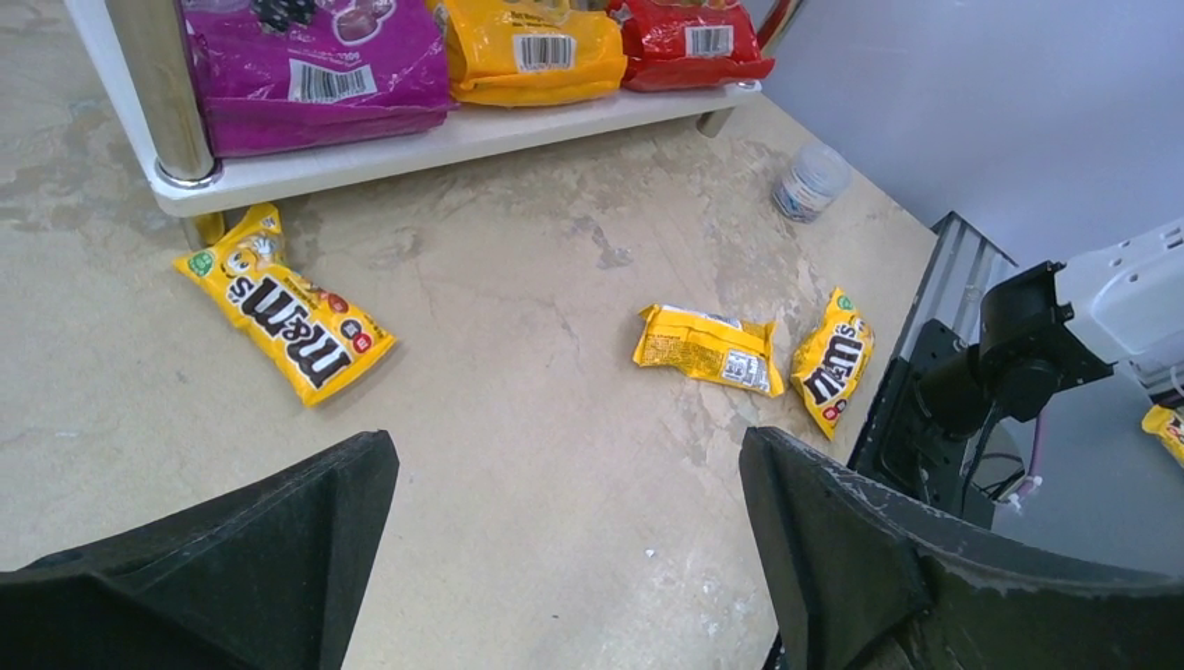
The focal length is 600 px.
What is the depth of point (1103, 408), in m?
0.623
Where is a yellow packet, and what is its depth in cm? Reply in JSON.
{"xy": [323, 341], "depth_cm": 34.2}
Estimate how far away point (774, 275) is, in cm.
54.8
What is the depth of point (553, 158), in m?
0.517
